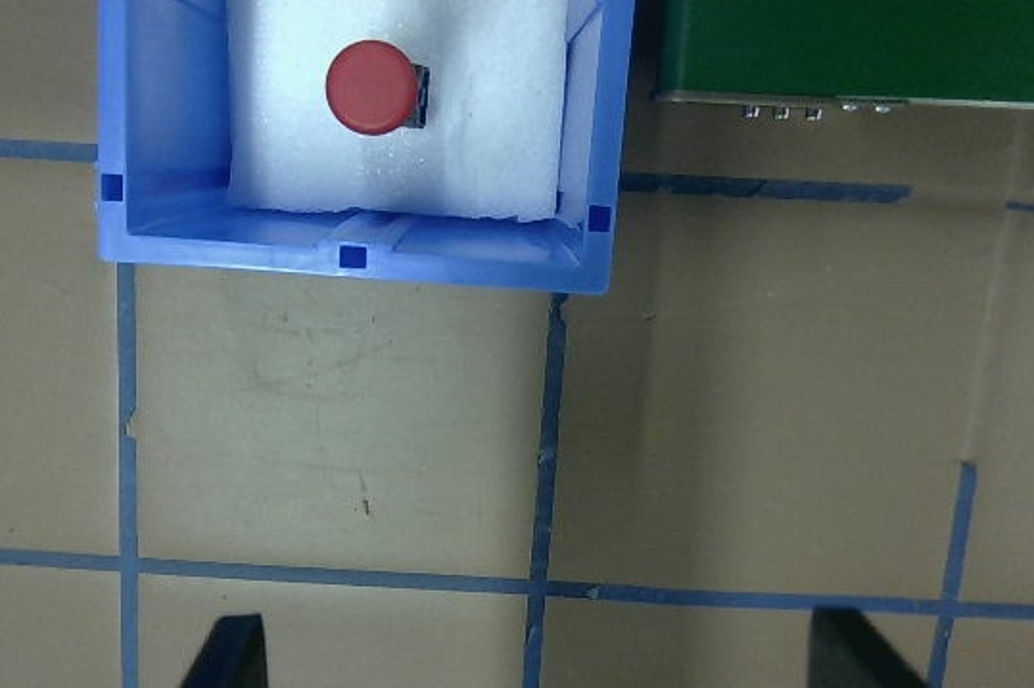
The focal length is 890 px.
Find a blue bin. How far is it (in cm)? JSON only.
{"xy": [164, 96], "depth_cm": 37.3}
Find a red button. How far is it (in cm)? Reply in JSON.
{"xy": [373, 81], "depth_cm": 36.3}
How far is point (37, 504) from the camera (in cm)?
51.7
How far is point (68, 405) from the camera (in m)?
0.506
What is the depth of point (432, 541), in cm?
51.7
